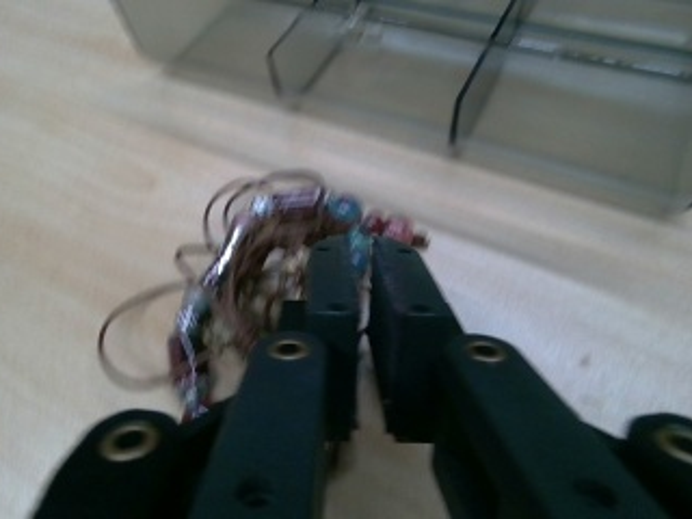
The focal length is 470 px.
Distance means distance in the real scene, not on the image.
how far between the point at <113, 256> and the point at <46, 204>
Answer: 3.7 cm
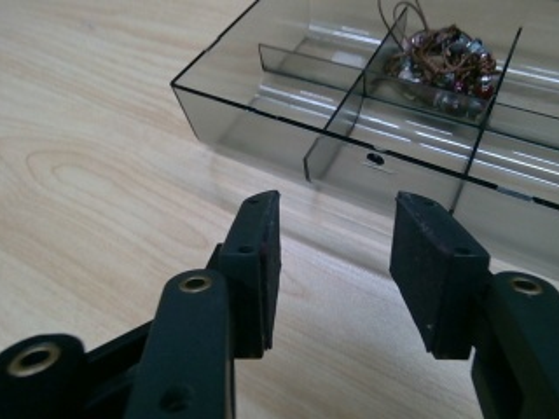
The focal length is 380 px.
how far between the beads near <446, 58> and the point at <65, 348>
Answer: 20.3 cm
